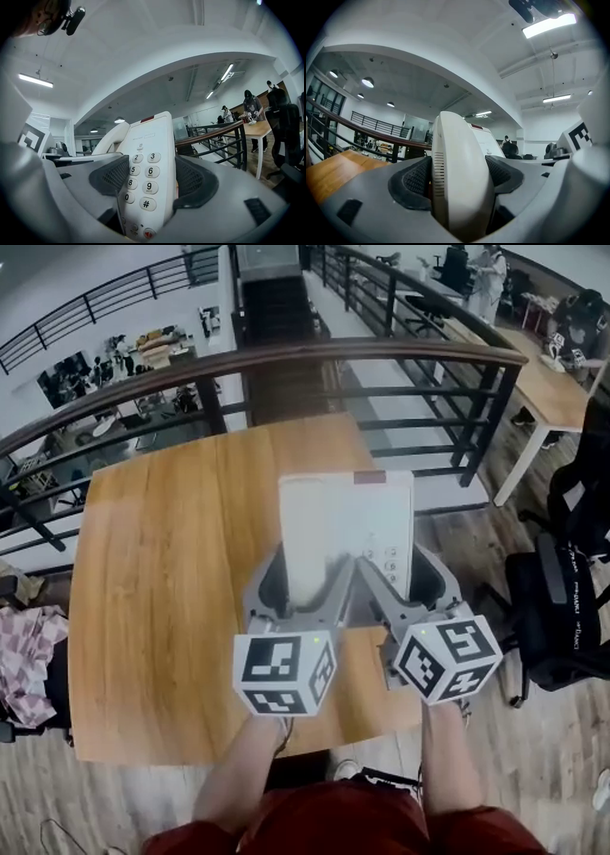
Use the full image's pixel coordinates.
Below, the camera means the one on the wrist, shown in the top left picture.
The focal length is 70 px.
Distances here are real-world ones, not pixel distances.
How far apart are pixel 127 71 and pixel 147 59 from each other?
1.554 ft

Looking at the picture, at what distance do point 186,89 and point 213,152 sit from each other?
430.7cm

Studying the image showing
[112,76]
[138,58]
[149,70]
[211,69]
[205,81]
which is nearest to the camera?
[149,70]

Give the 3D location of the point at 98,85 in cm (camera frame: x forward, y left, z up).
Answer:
(169.6, 153.7, 100.9)

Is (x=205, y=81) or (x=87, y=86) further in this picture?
(x=205, y=81)

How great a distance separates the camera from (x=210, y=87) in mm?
4024

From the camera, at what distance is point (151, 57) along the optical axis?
3.714 ft

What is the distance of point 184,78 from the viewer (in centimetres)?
313.3

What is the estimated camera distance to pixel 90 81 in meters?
1.98

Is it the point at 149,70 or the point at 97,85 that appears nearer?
the point at 149,70

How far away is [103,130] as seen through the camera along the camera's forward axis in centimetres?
539.5

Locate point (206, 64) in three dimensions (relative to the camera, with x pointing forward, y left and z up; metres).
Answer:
(2.199, -2.436, 2.464)

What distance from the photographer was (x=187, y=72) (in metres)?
2.71

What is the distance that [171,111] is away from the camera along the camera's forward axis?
6.31 m

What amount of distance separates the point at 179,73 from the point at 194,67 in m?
0.73

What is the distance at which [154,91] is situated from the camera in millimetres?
3625

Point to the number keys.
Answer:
[149,187]

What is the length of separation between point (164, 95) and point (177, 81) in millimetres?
1122
